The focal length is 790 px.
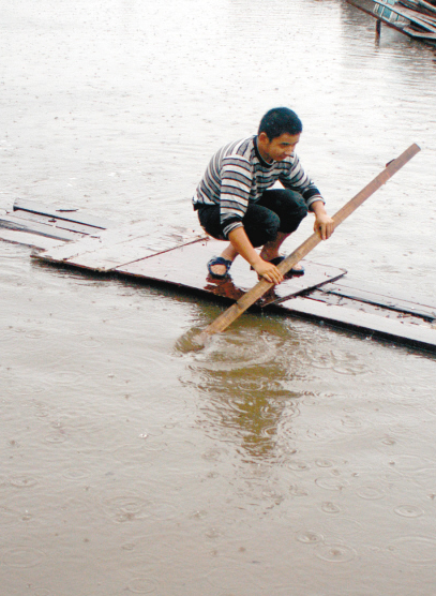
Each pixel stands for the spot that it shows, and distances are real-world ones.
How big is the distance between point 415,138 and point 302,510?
6323mm

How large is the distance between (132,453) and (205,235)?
244 centimetres

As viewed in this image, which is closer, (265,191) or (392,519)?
(392,519)

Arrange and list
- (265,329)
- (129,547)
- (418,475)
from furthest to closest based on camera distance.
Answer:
1. (265,329)
2. (418,475)
3. (129,547)

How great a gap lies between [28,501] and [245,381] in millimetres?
1227

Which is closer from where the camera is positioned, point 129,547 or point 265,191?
point 129,547

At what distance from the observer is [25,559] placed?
8.15ft

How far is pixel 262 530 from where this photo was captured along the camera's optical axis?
2667 millimetres

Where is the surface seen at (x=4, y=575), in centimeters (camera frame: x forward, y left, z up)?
(242, 65, -84)

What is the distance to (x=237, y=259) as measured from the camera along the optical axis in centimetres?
492

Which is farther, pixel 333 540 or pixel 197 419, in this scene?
pixel 197 419

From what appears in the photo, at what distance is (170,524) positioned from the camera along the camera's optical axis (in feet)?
8.73

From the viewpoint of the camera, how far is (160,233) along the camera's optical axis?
17.3ft

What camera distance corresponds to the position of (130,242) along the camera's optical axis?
508 cm

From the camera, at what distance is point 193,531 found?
2640mm

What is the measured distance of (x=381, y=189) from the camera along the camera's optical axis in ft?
21.9

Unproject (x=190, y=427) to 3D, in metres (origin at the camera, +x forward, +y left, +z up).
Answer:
(3.25, 0.11, -0.53)

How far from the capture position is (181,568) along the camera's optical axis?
8.13 feet

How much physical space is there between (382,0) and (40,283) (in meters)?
16.6

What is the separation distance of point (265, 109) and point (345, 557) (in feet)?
24.4

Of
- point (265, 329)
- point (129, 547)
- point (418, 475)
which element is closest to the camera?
point (129, 547)

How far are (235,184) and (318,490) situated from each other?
172cm

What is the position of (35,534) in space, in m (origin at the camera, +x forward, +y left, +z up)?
(2.59, 0.59, -0.77)
